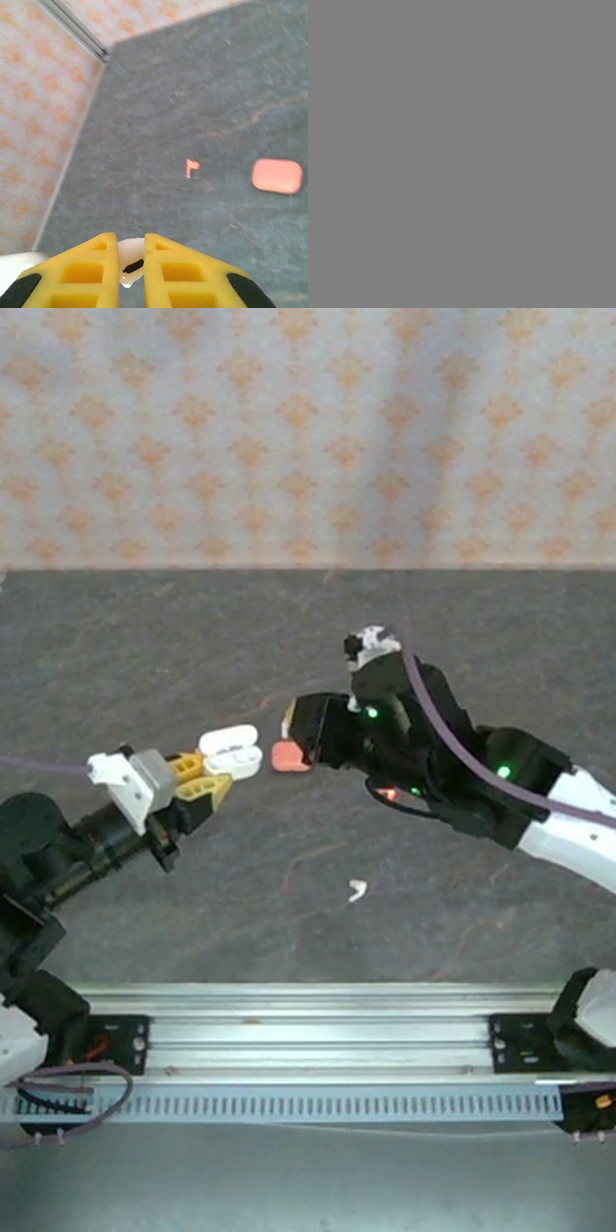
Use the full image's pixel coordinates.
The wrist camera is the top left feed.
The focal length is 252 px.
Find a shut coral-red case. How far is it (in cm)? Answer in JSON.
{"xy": [277, 175], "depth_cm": 34.0}
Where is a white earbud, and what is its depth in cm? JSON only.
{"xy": [131, 260], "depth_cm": 9.6}
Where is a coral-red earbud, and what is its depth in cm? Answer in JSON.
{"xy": [192, 166], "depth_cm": 43.5}
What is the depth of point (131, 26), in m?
0.706
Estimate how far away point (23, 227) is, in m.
0.681
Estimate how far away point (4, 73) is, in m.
0.624
